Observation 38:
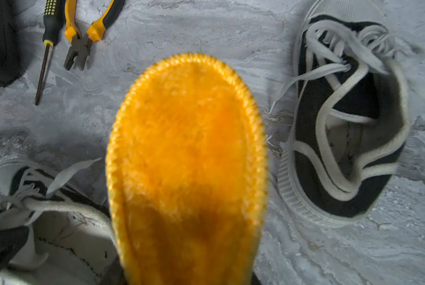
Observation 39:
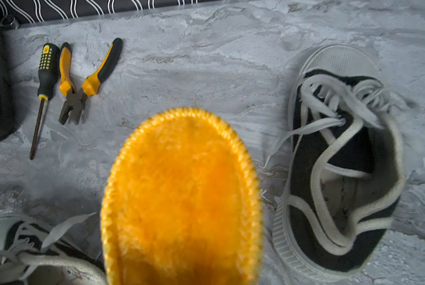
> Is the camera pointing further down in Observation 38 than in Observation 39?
yes
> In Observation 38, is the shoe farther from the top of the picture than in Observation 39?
no
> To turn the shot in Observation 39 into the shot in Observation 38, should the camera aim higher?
no
